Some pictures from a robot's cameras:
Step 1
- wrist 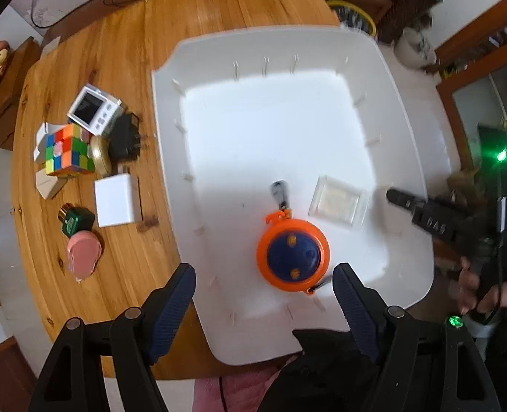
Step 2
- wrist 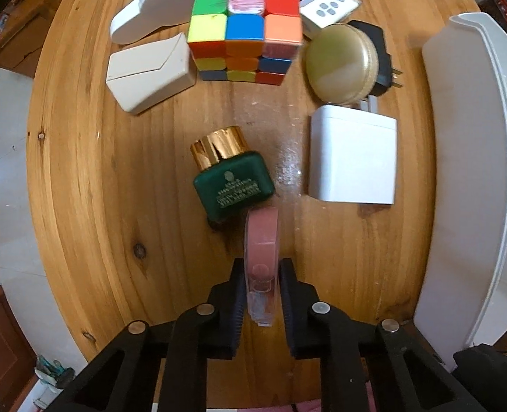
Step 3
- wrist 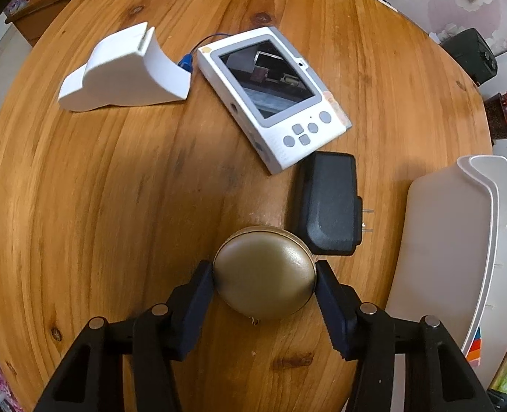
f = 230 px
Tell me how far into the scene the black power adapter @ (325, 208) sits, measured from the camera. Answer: About 0.116 metres from the camera.
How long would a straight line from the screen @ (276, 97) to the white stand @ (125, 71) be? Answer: I get 0.080 metres.
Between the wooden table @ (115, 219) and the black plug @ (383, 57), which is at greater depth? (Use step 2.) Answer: The wooden table.
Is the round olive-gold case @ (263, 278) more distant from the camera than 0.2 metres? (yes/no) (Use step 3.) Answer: No.
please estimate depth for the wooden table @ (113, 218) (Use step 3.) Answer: About 0.116 metres from the camera.
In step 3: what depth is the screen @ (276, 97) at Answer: Around 0.112 metres.
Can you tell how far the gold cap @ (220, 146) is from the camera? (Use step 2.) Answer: The depth is 0.109 metres.
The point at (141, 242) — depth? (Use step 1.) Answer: Roughly 0.253 metres.
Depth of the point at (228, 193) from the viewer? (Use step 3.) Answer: I'd estimate 0.130 metres.
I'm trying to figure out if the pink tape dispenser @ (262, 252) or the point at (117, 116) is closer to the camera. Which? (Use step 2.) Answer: Pretty sure it's the pink tape dispenser @ (262, 252).
